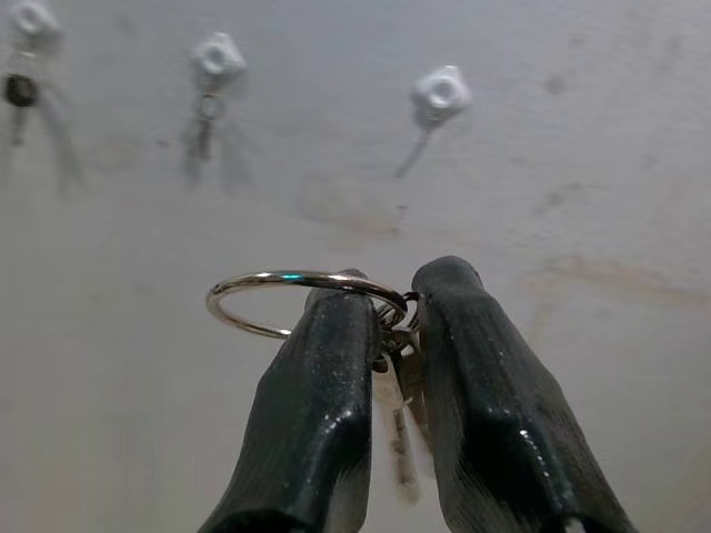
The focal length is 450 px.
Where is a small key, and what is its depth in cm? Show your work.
Location: (20, 88)
Opposite edges: (21, 74), (21, 143)
Span in the image = 143 - 74 = 69 px
True span ≈ 7.7 cm
Distance = focal length × true span / span in the image = 450 × 7.7 / 69 = 50.2 cm
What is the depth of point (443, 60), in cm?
43.5
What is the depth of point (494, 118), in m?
0.441
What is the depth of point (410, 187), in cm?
47.3
